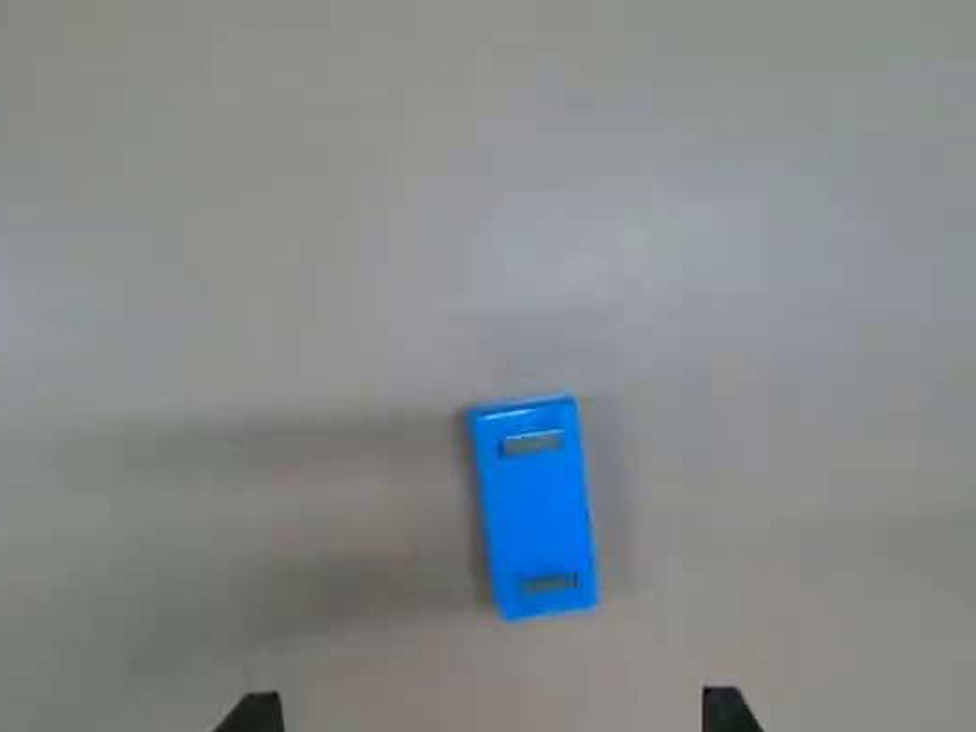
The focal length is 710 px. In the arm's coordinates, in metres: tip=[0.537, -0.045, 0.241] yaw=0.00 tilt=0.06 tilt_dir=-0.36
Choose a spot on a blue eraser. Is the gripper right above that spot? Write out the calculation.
Blue eraser: pixel (534, 507)
Going straight down, the gripper lands at: (501, 496)
Gap right in the picture ≈ 0.017 m
Gap up in the picture ≈ -0.007 m
Picture right, in the arm's axes = (cos(yaw), sin(yaw)) = (cos(0.00), sin(0.00)) = (1.000, 0.000)
Picture up, in the arm's axes = (-sin(yaw), cos(yaw)) = (0.000, 1.000)
Move = gap right · picture right + gap up · picture up = 0.017 · (1.000, 0.000) + (-0.007) · (0.000, 1.000) = (0.017, -0.007) m
Goal = tip + move = (0.537, -0.045) + (0.017, -0.007) = (0.554, -0.052) m
Length of the move = √(0.017² + (-0.007)²) = 0.018 m
Lined up (within 0.02 m)? 0.018 < 0.02, so yes
